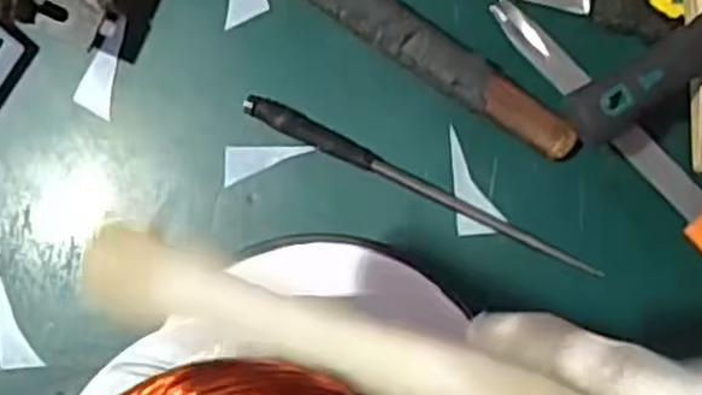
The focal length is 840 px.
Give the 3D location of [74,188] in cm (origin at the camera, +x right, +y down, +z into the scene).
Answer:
(-15.7, -0.5, 48.0)

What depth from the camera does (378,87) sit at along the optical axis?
18.09 inches

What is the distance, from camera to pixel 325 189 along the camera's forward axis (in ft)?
1.50

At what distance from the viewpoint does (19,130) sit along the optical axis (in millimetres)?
486

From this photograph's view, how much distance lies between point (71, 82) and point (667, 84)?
1.045 ft

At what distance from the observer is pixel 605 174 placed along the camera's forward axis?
0.44 m

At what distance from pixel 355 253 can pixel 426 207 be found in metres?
0.04

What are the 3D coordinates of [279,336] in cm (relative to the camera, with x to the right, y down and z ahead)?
(-2.4, 4.7, 28.0)

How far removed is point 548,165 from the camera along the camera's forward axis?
0.45 metres

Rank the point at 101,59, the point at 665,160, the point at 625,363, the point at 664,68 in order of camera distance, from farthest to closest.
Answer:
the point at 101,59 > the point at 665,160 > the point at 664,68 > the point at 625,363

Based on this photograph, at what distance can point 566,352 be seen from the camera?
0.26m

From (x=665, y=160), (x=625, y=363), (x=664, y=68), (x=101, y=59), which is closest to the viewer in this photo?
(x=625, y=363)

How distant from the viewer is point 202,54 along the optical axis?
0.48 m

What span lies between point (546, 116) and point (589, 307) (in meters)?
0.10

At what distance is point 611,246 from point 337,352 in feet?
0.71

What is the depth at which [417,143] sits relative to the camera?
457 millimetres

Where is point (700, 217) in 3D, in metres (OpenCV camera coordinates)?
(0.179, 0.010, 0.430)

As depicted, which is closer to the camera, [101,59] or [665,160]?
[665,160]

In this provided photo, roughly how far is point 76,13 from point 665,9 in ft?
1.00

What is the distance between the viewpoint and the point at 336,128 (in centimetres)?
46.7

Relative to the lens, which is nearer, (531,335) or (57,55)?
(531,335)

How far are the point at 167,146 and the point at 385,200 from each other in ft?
0.42

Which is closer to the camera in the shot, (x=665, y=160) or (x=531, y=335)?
(x=531, y=335)
